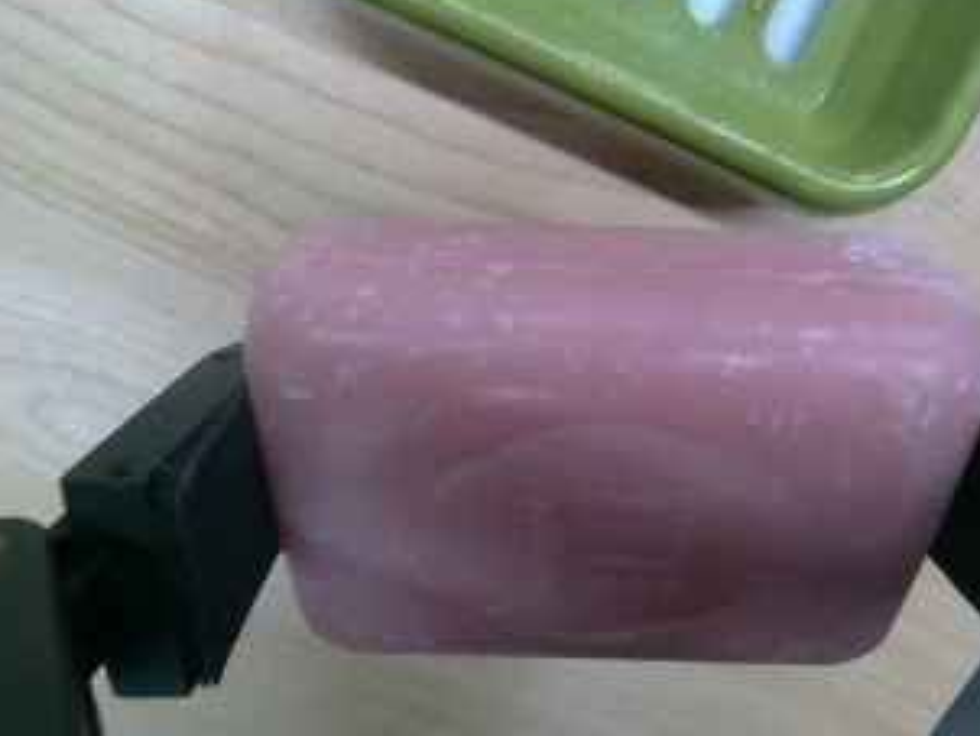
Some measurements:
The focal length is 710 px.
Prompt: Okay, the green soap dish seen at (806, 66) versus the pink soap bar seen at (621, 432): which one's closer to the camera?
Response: the pink soap bar

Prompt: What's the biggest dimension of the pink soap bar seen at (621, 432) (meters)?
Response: 0.07 meters

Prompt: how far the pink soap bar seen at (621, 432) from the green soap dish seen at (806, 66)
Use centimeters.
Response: 11 centimeters

